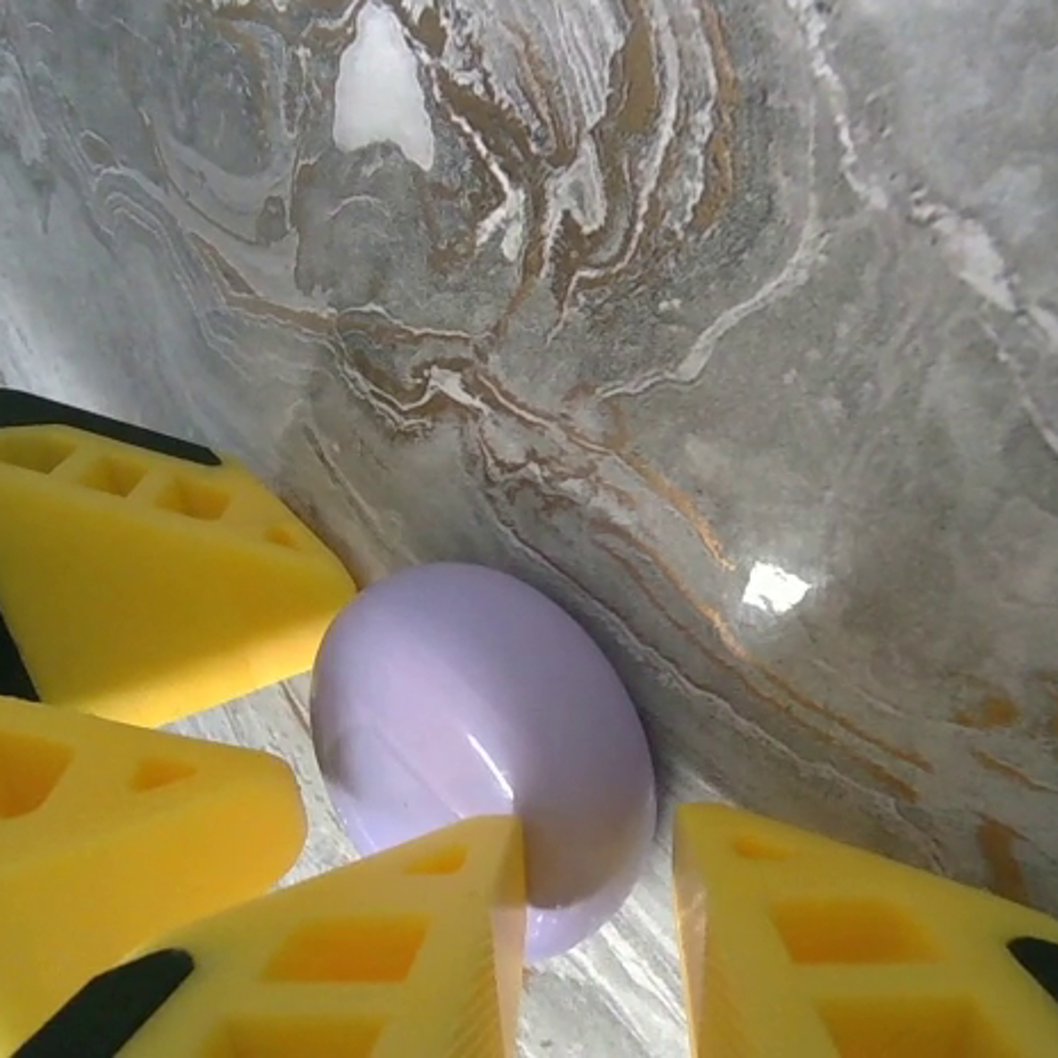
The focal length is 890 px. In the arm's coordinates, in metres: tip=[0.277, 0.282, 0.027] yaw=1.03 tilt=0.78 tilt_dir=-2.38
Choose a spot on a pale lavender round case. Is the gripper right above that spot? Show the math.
Pale lavender round case: at (466, 703)
Spot straight below the gripper: (599, 848)
Offset right in the image ~ -0.013 m
Offset up in the image ~ 0.014 m
Image right, in the arm's axes = (cos(yaw), sin(yaw)) = (cos(1.03), sin(1.03)) = (0.515, 0.857)
Image up, in the arm's axes = (-sin(yaw), cos(yaw)) = (-0.857, 0.515)
Move = offset right * image right + offset up * image up = -0.013 * (0.515, 0.857) + 0.014 * (-0.857, 0.515) = (-0.019, -0.004) m
Target = tip + move = (0.277, 0.282) + (-0.019, -0.004) = (0.258, 0.278) m
Length of the move = sqrt((-0.019)**2 + (-0.004)**2) = 0.019 m
Lined up (within 0.02 m)? 0.019 < 0.02, so yes
